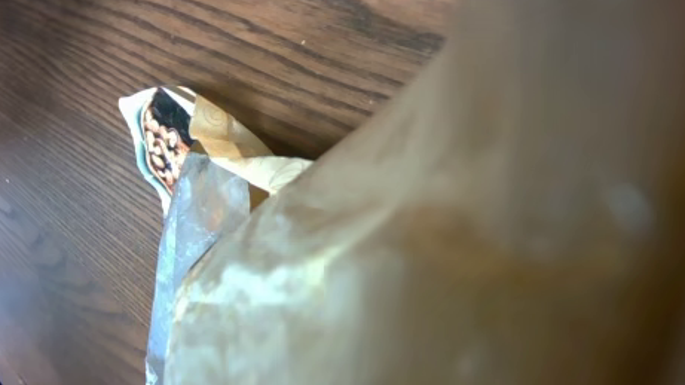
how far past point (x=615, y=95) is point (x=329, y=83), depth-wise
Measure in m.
About 0.036 meters further away.

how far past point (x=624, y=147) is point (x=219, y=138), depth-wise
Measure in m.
About 0.053 meters further away.

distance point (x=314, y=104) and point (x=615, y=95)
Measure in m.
It's about 0.066 meters.

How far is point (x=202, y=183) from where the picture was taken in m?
The camera is 0.135 meters from point (x=202, y=183).

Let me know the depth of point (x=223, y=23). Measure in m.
0.135 meters or so.

